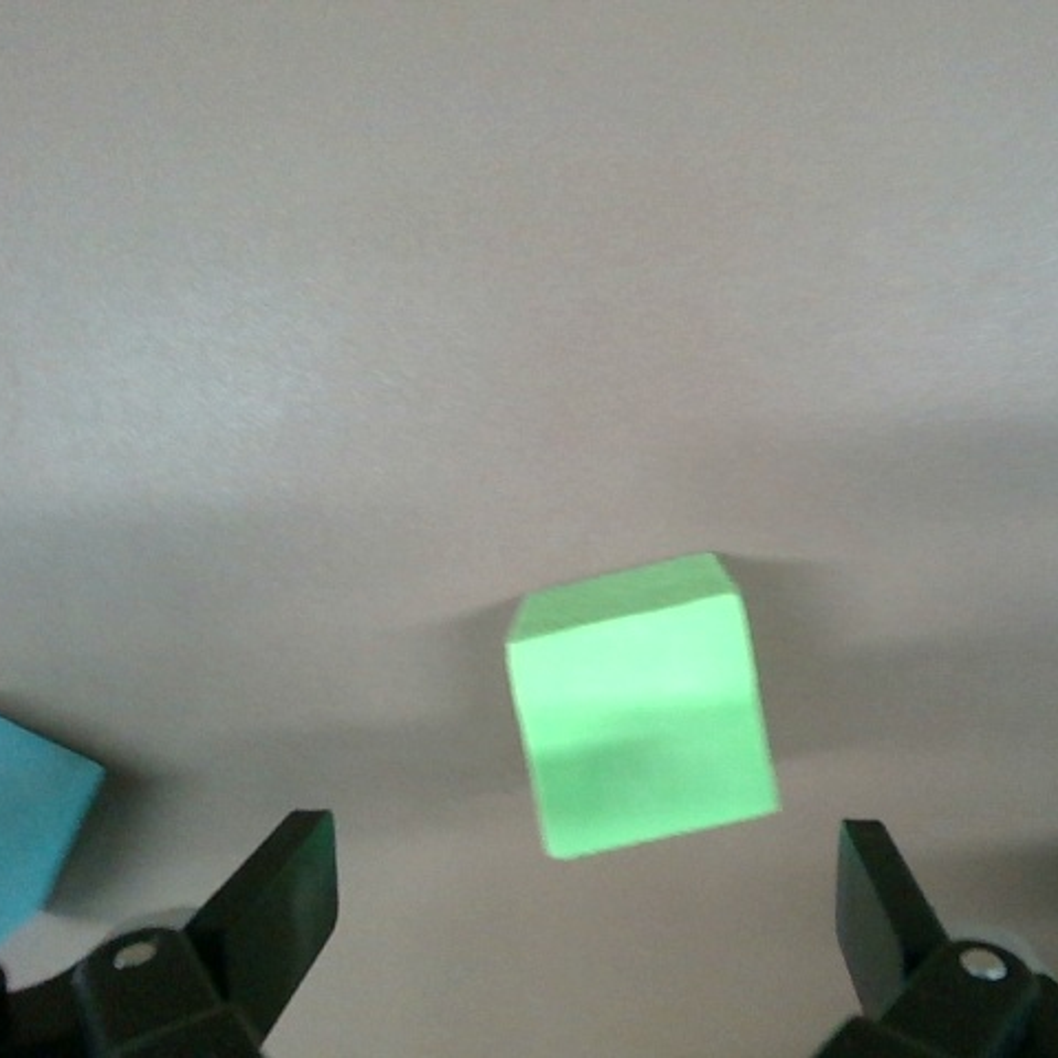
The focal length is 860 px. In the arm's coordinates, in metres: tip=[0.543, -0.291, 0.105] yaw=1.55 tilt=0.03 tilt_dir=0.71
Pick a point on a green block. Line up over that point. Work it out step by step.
Green block: pixel (631, 671)
Where the gripper would land: (596, 763)
Error right in the picture ≈ 0.008 m
Error up in the picture ≈ 0.024 m
Picture right, in the arm's axes = (cos(yaw), sin(yaw)) = (cos(1.55), sin(1.55)) = (0.021, 1.000)
Picture up, in the arm's axes = (-sin(yaw), cos(yaw)) = (-1.000, 0.021)
Move = error right × picture right + error up × picture up = 0.008 × (0.021, 1.000) + 0.024 × (-1.000, 0.021) = (-0.024, 0.009) m
New position = tip + move = (0.543, -0.291) + (-0.024, 0.009) = (0.519, -0.282) m
Length of the move = √((-0.024)² + 0.009²) = 0.026 m
Lined up already (within 0.02 m)? 0.026 ≥ 0.02, so no
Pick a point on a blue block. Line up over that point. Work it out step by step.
Blue block: pixel (9, 794)
Where the gripper would land: (596, 763)
Error right in the picture ≈ -0.171 m
Error up in the picture ≈ -0.018 m
Picture right, in the arm's axes = (cos(yaw), sin(yaw)) = (cos(1.55), sin(1.55)) = (0.021, 1.000)
Picture up, in the arm's axes = (-sin(yaw), cos(yaw)) = (-1.000, 0.021)
Move = error right × picture right + error up × picture up = -0.171 × (0.021, 1.000) + (-0.018) × (-1.000, 0.021) = (0.014, -0.171) m
New position = tip + move = (0.543, -0.291) + (0.014, -0.171) = (0.557, -0.462) m
Length of the move = √(0.014² + (-0.171)²) = 0.172 m
Lined up already (within 0.02 m)? 0.172 ≥ 0.02, so no
